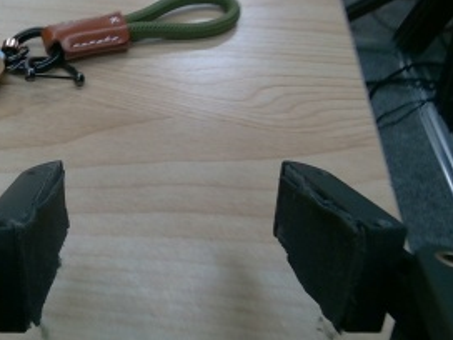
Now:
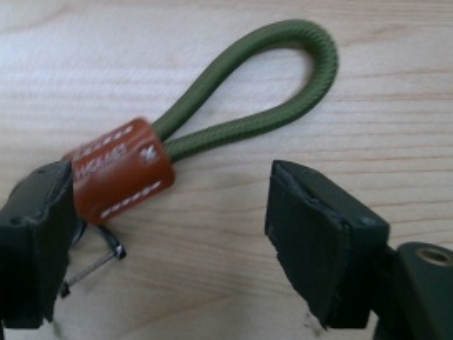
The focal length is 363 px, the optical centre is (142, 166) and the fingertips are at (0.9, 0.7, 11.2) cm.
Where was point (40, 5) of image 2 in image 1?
out of view
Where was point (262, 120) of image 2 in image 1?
[195, 28]
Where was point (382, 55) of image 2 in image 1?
[267, 12]
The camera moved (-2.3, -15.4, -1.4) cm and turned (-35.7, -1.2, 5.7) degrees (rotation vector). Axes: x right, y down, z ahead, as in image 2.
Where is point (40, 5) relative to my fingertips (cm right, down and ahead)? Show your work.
Match in image 1: out of view, so can't triangulate
Depth by eye ≈ 12.5 cm
Right of the camera = (x − centre x) × depth ÷ focal length = (40 − 142) × 12.5 ÷ 363 = -3.5 cm
Down from the camera = (y − centre y) × depth ÷ focal length = (5 − 166) × 12.5 ÷ 363 = -5.5 cm
From the fingertips = (right, down, depth) − fingertips = (-3.5, -5.5, 12.5) − (0.9, 0.7, 11.2) = (-4.4, -6.2, 1.3) cm
Would the fingertips close on that exact spot? no
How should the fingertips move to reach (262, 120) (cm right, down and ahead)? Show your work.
Match in image 1: (195, 28)
Lens distortion: small
Without the rotation = (195, 28) rotated by (35.7, 1.2, -5.7) degrees = (202, -396)
Disparity in y = -396 − 120 = -516 px
Pixels from centre = -396 − 166 = -562 px
Depth = (focal length × move down − pixels from centre × move ahead) ÷ disparity = (363 × (-15.4) − (-562) × (-1.4)) ÷ (-516) = (-5590.2 − 786.8) ÷ (-516) = -6377 ÷ (-516) = 12.4 cm
Right of the camera = (x − centre x) × depth ÷ focal length = (262 − 142) × 12.4 ÷ 363 = 4.1 cm
Down from the camera = (y − centre y) × depth ÷ focal length = (120 − 166) × 12.4 ÷ 363 = -1.6 cm
From the fingertips = (right, down, depth) − fingertips = (4.1, -1.6, 12.4) − (0.9, 0.7, 11.2) = (3.2, -2.3, 1.2) cm
Would the fingertips close on that exact spot? no
